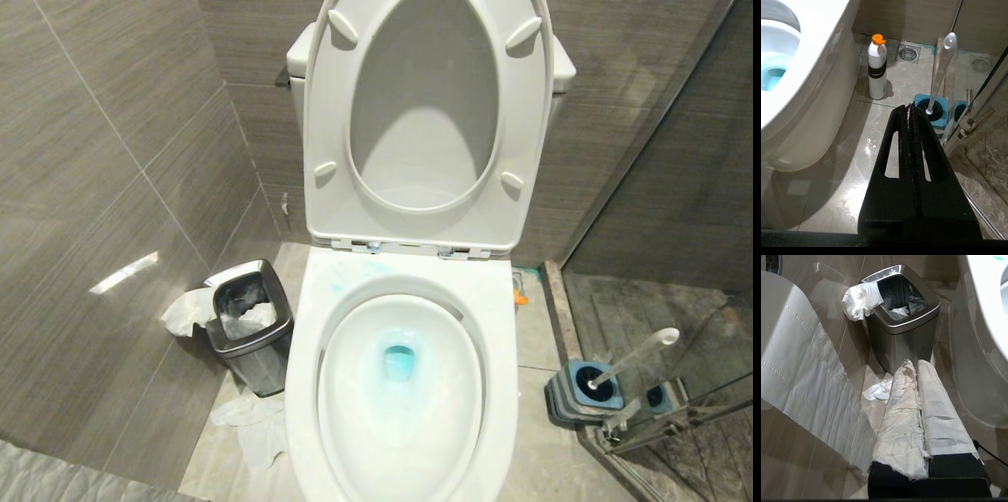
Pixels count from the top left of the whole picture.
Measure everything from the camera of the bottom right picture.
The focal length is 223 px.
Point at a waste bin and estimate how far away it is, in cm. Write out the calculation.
Location: (900, 334)
Opposite edges: (867, 328), (940, 304)
Apparent span = √((940 - 867)² + (328 - 304)²) = 77 px
Physical span ≈ 22.4 cm
Depth = focal length × physical span / apparent span = 223 × 22.4 / 77 = 64.9 cm
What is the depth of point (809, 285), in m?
0.39
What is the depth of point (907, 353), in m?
0.70
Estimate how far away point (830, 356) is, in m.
0.25
